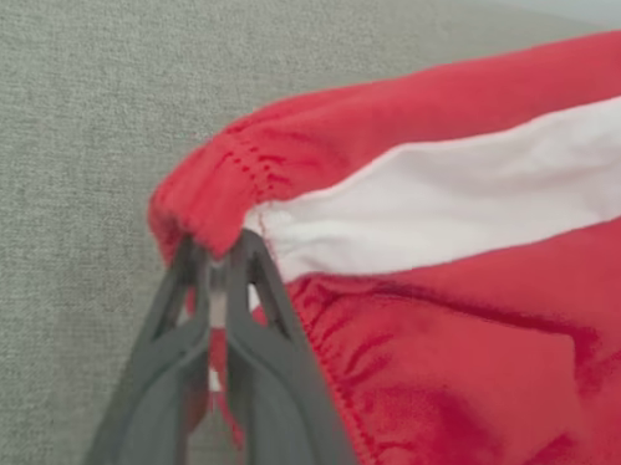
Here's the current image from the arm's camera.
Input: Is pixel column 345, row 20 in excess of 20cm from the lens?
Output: yes
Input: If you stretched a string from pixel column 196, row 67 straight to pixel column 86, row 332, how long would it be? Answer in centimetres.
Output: 10.6cm
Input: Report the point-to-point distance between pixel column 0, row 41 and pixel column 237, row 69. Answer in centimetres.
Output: 8.2cm
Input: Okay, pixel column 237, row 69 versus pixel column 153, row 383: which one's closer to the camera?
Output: pixel column 153, row 383
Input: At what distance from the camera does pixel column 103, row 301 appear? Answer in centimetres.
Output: 15.4cm
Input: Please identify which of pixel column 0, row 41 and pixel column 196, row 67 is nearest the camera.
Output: pixel column 0, row 41
